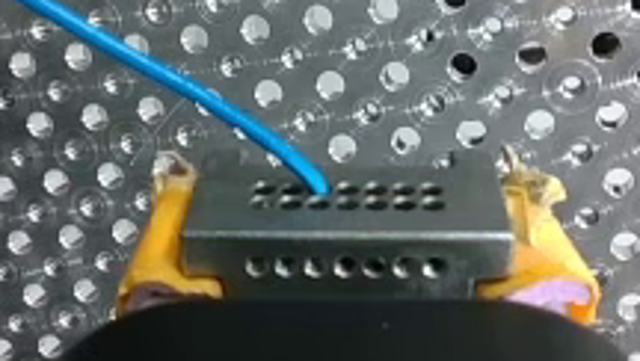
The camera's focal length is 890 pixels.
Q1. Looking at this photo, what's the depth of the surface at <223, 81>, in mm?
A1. ~281 mm

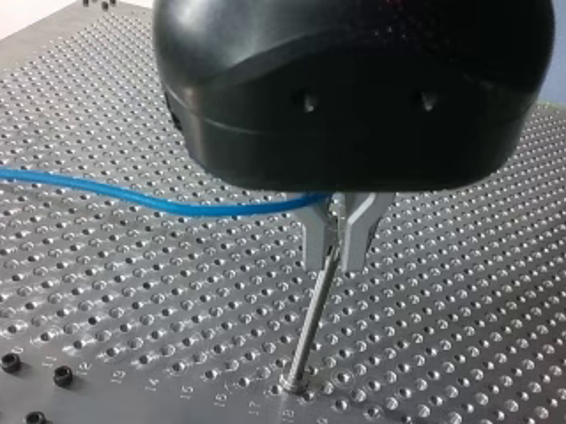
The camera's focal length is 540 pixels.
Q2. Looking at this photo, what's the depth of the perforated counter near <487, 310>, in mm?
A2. ~414 mm

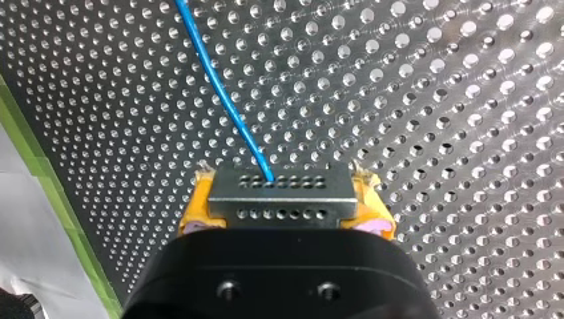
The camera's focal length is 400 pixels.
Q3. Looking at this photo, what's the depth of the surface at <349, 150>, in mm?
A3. ~319 mm

